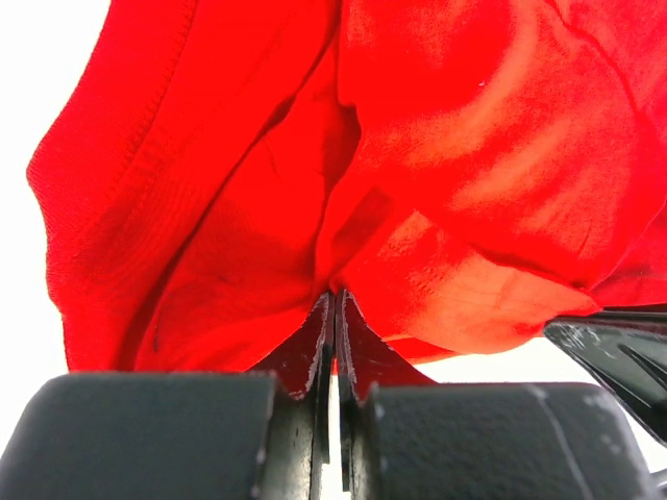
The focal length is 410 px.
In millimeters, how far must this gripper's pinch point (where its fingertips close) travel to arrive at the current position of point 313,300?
8

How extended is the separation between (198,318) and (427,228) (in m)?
0.089

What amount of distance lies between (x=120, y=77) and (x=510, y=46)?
13.3 centimetres

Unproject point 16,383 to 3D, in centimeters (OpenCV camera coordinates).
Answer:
(-9.7, 4.0, 12.1)

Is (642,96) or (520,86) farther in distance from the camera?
(642,96)

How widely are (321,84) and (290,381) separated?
0.099m

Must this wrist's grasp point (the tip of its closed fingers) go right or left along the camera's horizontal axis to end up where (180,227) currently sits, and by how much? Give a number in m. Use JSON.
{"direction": "left", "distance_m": 0.049}

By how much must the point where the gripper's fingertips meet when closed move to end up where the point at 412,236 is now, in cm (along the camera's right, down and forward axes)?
(2.9, -2.4, 0.4)

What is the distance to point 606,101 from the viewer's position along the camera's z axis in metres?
0.186

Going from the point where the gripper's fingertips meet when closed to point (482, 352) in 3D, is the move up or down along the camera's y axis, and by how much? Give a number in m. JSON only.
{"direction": "down", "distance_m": 0.028}

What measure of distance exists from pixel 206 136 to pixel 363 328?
0.075 metres

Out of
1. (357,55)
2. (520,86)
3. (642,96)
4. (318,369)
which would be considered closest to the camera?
(318,369)

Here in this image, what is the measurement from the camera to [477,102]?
0.151 m

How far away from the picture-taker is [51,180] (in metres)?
0.108

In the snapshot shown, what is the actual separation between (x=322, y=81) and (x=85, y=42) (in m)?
0.066

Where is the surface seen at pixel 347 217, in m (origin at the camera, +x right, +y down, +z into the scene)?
(0.003, -0.013, 0.148)

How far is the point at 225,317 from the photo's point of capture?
141 millimetres

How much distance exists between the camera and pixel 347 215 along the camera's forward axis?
0.486 feet

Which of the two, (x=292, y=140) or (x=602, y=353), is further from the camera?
(x=602, y=353)

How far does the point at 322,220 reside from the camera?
0.475 ft

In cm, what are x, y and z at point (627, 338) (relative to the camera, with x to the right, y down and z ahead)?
(14.2, 4.3, 19.9)

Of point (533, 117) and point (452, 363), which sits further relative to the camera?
point (452, 363)

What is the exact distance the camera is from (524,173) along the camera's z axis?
0.177m

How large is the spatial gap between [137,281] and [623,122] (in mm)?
223

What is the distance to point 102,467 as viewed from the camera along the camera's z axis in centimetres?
3.0

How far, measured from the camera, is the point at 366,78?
0.136m

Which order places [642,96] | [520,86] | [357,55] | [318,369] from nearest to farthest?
[318,369]
[357,55]
[520,86]
[642,96]
